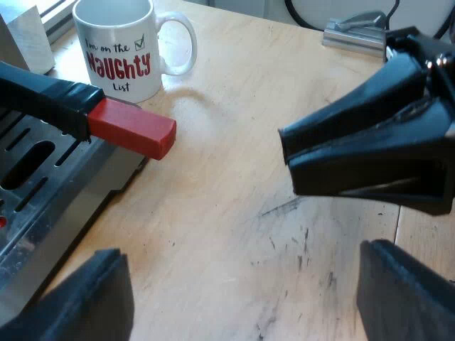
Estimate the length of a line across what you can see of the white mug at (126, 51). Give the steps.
True span ~ 12.1 cm
Edge pixels: (82, 51), (196, 51)
Span in the image = 196 - 82 = 114 px
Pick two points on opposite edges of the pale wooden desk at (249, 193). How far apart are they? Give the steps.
True span ~ 23.9 cm
Edge pixels: (146, 166), (394, 232)
Span in the image = sqrt((394 - 146)**2 + (232 - 166)**2) = 257 px
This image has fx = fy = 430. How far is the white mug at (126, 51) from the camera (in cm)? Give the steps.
Depth = focal length * true span / span in the image = 430 * 12.1 / 114 = 45.6 cm
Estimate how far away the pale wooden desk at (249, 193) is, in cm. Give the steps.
Depth = focal length * true span / span in the image = 430 * 23.9 / 257 = 40.0 cm
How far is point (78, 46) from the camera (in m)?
0.553
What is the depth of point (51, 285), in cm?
33.9
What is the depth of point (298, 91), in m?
0.515
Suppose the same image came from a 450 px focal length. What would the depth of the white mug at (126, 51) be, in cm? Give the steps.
Depth = focal length * true span / span in the image = 450 * 12.1 / 114 = 47.8 cm
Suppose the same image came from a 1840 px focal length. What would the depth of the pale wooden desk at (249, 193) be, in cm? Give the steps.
Depth = focal length * true span / span in the image = 1840 * 23.9 / 257 = 171.1 cm
